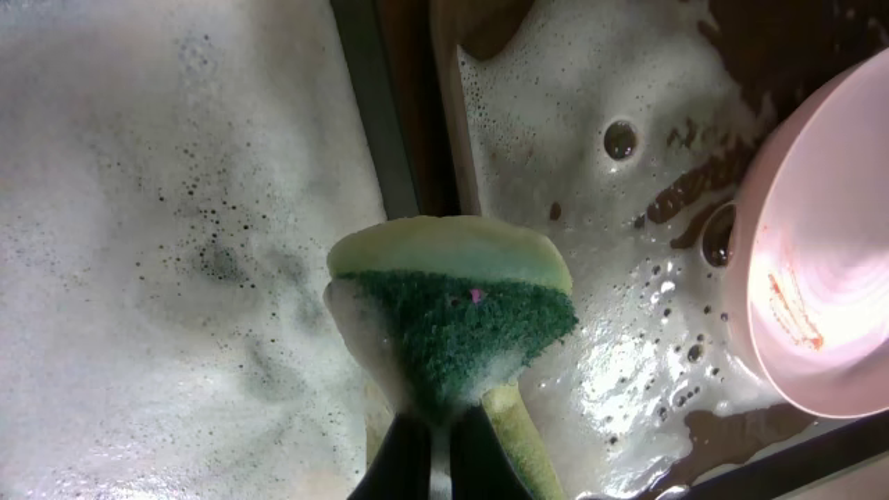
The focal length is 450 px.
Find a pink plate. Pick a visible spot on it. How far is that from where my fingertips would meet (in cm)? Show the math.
Where the fingertips would meet: pixel (440, 410), depth ≈ 9.5 cm
Pink plate: pixel (807, 271), depth ≈ 22.7 cm
Ahead = object depth - fingertip depth = 22.7 - 9.5 = 13.2 cm
Right of the fingertips ≈ 18.6 cm
Down from the fingertips ≈ -2.3 cm
Distance = √(ahead² + right² + down²) = √(13.2² + 18.6² + (-2.3)²) = 22.9 cm
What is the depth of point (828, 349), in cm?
24.4
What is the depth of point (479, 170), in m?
0.174
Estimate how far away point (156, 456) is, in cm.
16.7
